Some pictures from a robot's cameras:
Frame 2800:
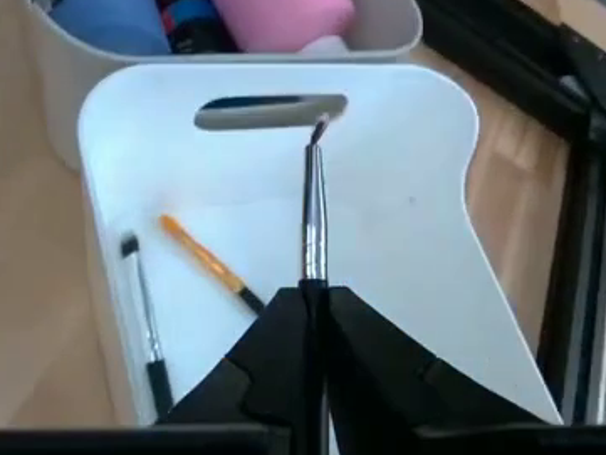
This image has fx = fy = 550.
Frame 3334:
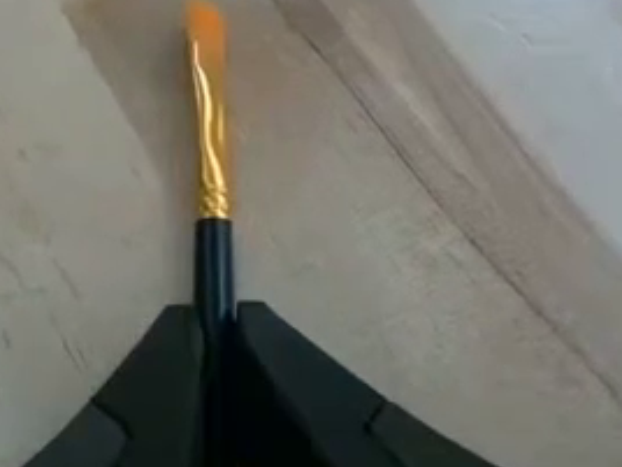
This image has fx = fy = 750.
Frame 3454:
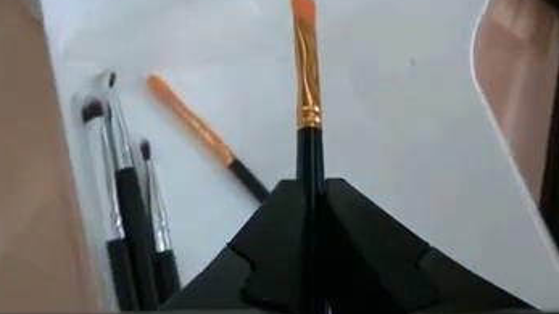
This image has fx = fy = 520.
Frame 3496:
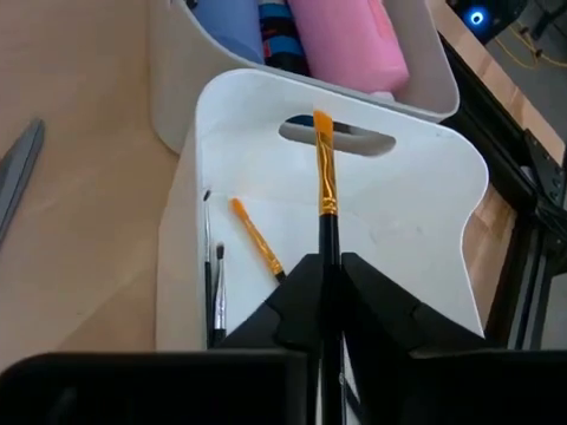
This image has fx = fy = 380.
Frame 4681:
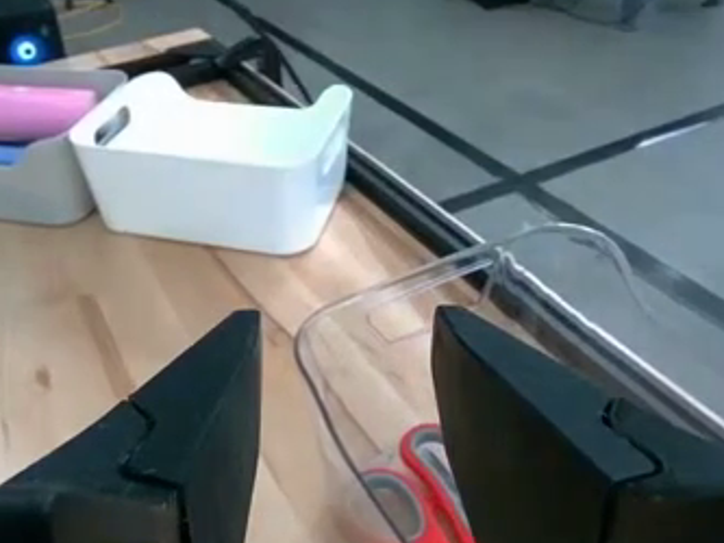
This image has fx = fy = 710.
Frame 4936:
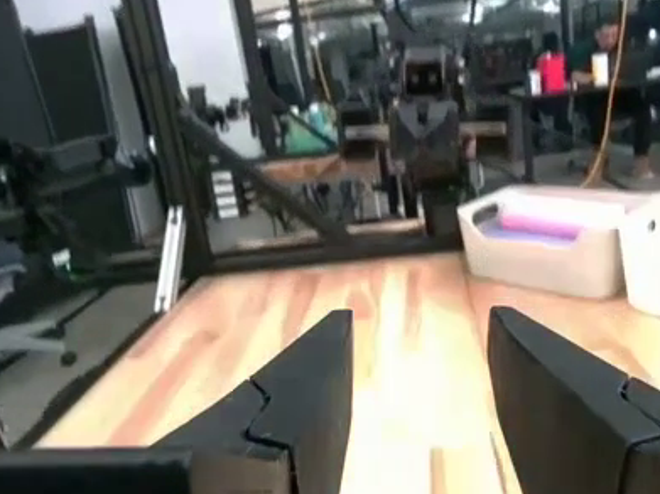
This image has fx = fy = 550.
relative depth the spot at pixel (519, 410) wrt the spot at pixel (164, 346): -52.4 cm
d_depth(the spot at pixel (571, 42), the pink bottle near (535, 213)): 350.3 cm
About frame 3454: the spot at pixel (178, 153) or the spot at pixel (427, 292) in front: The spot at pixel (427, 292)
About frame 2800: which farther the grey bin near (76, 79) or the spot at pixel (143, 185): The spot at pixel (143, 185)
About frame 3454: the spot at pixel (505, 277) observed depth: 17.4 cm
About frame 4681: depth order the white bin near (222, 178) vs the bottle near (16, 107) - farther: The bottle
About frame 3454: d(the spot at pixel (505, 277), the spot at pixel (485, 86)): 12.9 cm
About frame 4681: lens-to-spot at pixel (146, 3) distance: 370.8 cm
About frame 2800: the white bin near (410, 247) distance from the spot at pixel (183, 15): 13.5 cm
